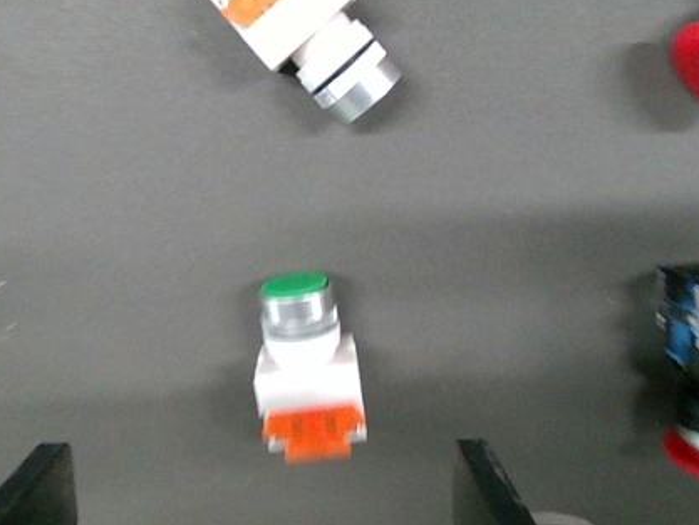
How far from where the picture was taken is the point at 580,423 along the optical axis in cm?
27.0

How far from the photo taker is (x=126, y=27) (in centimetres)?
21.9

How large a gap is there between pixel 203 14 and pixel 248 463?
17.6 cm

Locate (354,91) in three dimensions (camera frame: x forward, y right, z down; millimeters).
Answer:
(205, 1, -54)

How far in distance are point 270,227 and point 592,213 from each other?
0.12m

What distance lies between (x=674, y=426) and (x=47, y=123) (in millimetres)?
260

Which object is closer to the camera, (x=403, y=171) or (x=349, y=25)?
(x=349, y=25)

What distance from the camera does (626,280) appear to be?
0.834ft

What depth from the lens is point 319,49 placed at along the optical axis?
0.20 metres

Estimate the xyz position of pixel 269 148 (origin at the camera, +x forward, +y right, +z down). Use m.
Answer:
(0.233, -0.029, -0.041)

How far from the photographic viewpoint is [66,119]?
0.23m

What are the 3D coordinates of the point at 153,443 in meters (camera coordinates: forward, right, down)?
(0.263, -0.080, 0.074)

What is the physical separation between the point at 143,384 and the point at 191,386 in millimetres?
19

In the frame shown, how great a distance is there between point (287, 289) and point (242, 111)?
0.215 feet

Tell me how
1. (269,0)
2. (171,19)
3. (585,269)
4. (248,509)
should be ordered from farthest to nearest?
1. (248,509)
2. (585,269)
3. (171,19)
4. (269,0)

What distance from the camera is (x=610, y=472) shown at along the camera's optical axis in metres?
0.28

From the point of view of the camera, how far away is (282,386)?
0.23m

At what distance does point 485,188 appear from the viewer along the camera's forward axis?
24.2 cm

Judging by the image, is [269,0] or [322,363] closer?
[269,0]

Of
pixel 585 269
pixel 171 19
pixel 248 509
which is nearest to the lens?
pixel 171 19

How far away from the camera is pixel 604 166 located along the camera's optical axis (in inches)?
9.53

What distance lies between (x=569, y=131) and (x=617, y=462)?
0.14m
